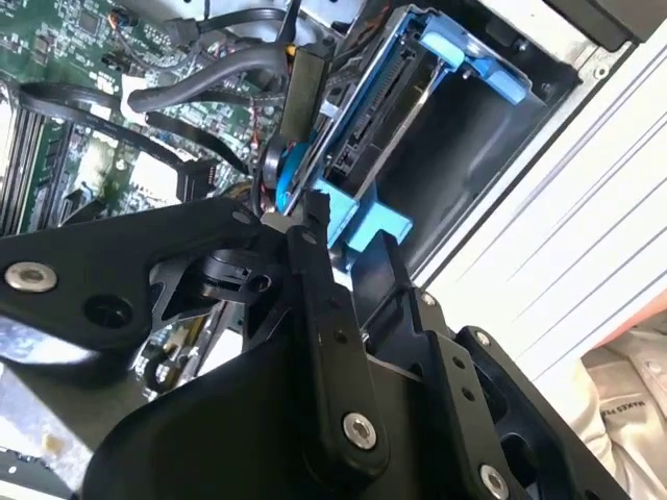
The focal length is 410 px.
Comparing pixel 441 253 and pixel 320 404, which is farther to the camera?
pixel 441 253

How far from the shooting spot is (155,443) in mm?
55

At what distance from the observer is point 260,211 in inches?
9.95

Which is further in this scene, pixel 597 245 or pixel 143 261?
pixel 597 245

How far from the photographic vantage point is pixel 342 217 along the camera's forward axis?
182mm

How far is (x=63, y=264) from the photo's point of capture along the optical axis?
0.221ft

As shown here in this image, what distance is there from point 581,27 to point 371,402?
0.475ft

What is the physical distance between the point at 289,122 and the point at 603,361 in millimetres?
638

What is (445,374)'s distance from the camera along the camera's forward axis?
8.5 centimetres

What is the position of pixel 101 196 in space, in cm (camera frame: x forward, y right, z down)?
(33.4, -18.8, -4.3)

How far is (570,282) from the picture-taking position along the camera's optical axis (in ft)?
1.285

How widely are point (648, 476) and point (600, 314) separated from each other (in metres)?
0.261

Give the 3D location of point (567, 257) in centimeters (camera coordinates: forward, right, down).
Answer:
(37.8, 21.7, 0.8)

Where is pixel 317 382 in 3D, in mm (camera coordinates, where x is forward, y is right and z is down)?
(68, -2, 22)

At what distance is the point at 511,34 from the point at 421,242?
10.0 centimetres

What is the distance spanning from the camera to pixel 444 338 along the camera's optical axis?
9.8 cm

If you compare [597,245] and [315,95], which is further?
[597,245]

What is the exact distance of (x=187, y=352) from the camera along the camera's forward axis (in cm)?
35.3

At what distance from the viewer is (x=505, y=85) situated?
15.6 centimetres

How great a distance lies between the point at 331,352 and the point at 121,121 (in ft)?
0.985

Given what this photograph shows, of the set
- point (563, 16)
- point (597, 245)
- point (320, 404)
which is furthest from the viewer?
point (597, 245)

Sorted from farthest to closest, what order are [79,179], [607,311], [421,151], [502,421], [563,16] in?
[607,311] → [79,179] → [421,151] → [563,16] → [502,421]

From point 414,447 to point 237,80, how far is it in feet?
0.906
